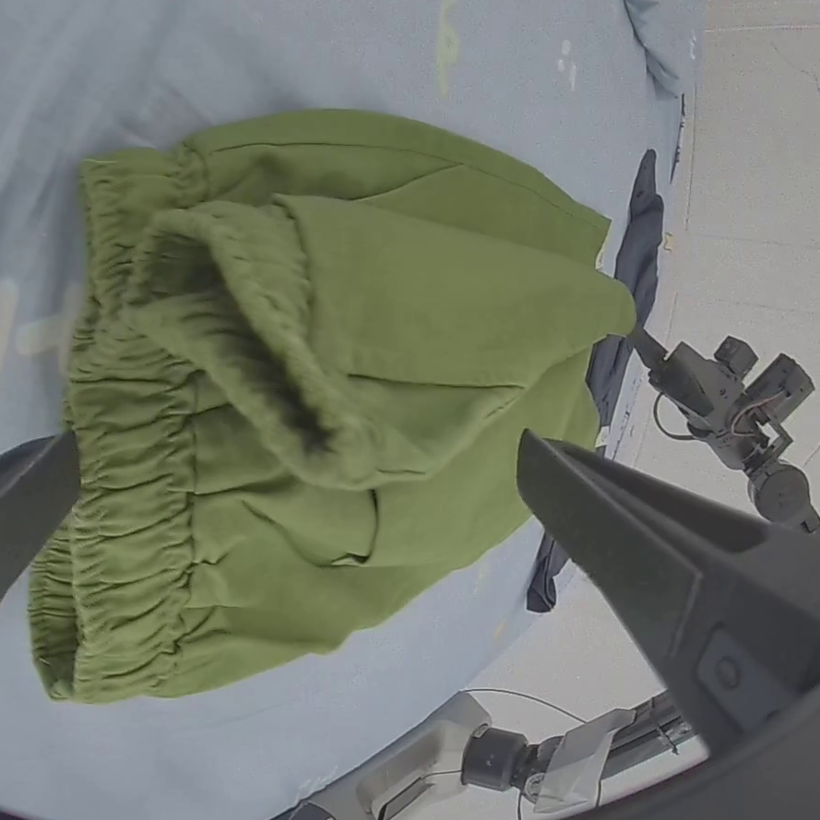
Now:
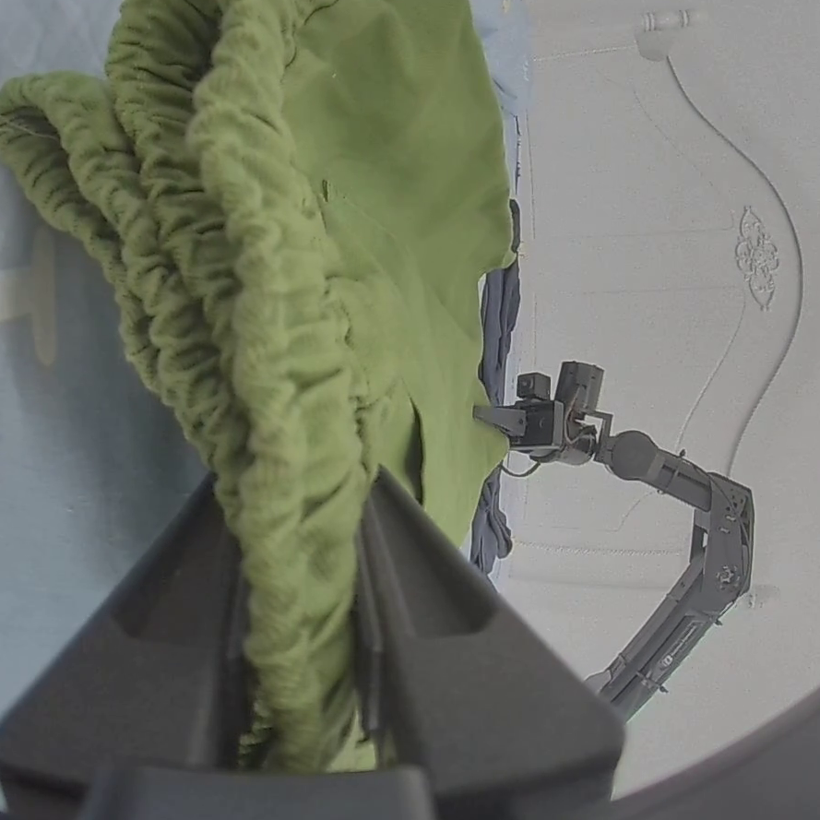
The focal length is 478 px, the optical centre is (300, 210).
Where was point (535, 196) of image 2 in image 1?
[693, 185]
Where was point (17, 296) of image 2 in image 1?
[48, 335]
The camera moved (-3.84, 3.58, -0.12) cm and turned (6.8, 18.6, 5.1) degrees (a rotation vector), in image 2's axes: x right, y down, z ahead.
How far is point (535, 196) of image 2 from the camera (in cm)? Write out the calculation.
Match in image 1: (693, 185)
Lens distortion: too large to triangulate
Depth by eye ≈ 109.6 cm
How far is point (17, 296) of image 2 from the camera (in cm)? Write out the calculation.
Match in image 1: (48, 335)
Lens distortion: too large to triangulate
Depth by eye ≈ 8.6 cm
